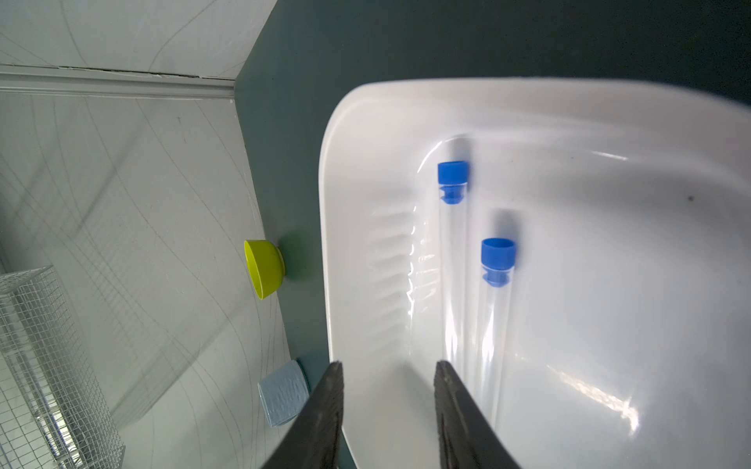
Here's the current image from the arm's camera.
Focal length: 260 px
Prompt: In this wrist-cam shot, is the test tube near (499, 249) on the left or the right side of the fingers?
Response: Should be right.

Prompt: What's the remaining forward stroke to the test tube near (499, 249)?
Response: 48 millimetres.

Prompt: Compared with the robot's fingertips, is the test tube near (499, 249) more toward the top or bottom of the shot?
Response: The test tube near (499, 249) is closer to the top edge than the robot's fingertips.

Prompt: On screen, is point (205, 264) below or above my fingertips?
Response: Point (205, 264) appears above the fingertips in the photo.

